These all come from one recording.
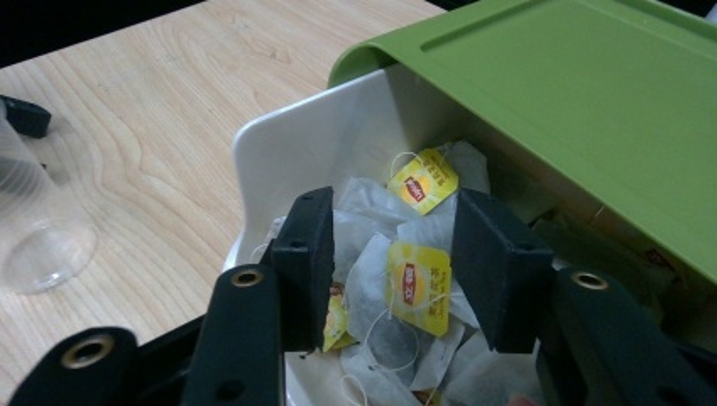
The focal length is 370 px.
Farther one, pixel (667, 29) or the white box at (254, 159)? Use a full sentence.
For pixel (667, 29) versus the white box at (254, 159), the deeper object is pixel (667, 29).
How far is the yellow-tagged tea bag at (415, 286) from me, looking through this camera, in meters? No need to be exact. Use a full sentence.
The camera's distance to the yellow-tagged tea bag at (415, 286) comes out to 0.14 meters.
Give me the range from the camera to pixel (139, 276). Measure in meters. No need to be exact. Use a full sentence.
By my estimate, pixel (139, 276) is 0.21 meters from the camera.
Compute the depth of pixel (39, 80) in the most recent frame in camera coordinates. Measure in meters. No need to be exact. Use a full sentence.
Pixel (39, 80) in the most recent frame has a depth from the camera of 0.32 meters.
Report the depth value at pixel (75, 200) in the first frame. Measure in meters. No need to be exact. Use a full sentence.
The camera sees pixel (75, 200) in the first frame at a depth of 0.24 meters.
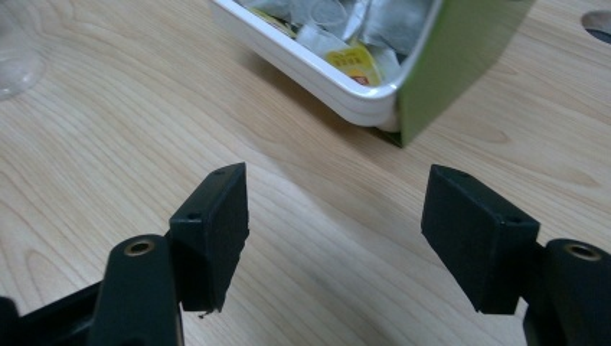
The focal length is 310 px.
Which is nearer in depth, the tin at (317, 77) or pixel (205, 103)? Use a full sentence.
Of the two, the tin at (317, 77) and pixel (205, 103), the one nearest the camera is the tin at (317, 77).
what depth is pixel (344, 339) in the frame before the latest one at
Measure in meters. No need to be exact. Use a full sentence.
The camera is separated from pixel (344, 339) in the frame before the latest one by 0.15 meters.
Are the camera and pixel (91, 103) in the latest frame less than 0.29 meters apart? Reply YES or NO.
YES
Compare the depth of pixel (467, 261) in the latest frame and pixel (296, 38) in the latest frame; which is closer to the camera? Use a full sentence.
Of pixel (467, 261) in the latest frame and pixel (296, 38) in the latest frame, the camera is closer to pixel (467, 261) in the latest frame.
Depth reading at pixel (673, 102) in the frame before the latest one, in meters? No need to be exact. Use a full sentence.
The distance from the camera to pixel (673, 102) in the frame before the latest one is 0.12 meters.
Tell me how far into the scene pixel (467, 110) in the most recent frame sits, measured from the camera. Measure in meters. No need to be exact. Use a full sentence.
The estimated depth of pixel (467, 110) in the most recent frame from the camera is 0.21 meters.
